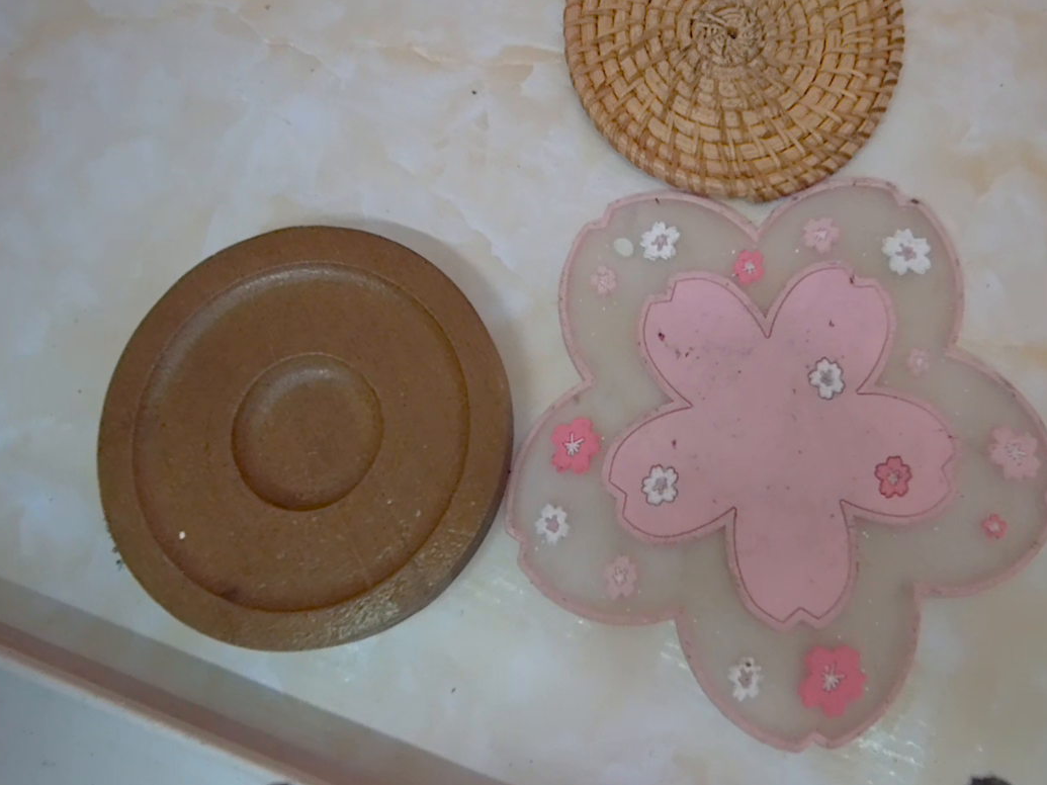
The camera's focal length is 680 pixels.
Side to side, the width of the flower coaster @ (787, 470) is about 14.8 centimeters.
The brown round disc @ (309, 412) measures 11.1 centimeters across.
